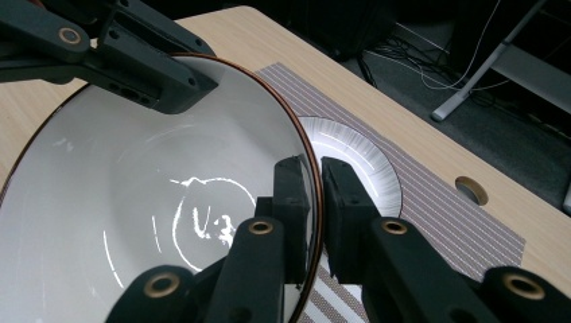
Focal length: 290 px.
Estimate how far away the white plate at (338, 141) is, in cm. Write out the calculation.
Real size ≈ 15.5 cm
Edges: (303, 117), (400, 198)
Size in the image = √((400 − 303)² + (198 − 117)²) = 126 px
Distance from the camera = focal length × real size / size in the image = 290 × 15.5 / 126 = 35.7 cm
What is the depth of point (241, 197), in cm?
14.2
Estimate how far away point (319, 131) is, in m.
0.390
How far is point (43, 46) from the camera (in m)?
0.077
